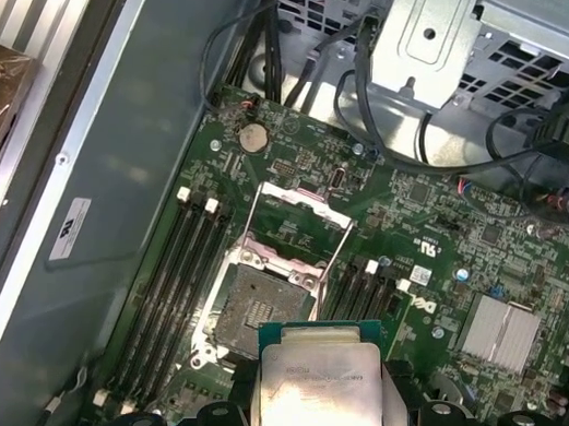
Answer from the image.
Say how much deeper the spot at pixel (531, 217) sits than the spot at pixel (533, 135). [millimeters]
46 mm.
Which one is closer up, the spot at pixel (205, 64) or the spot at pixel (192, 34)?
The spot at pixel (192, 34).
is the spot at pixel (289, 165) closer than 600 mm to the camera
Reply YES or NO.
YES.
Does the gap between the lens and the spot at pixel (431, 277) exceed 100 mm? Reply YES or NO.
YES.
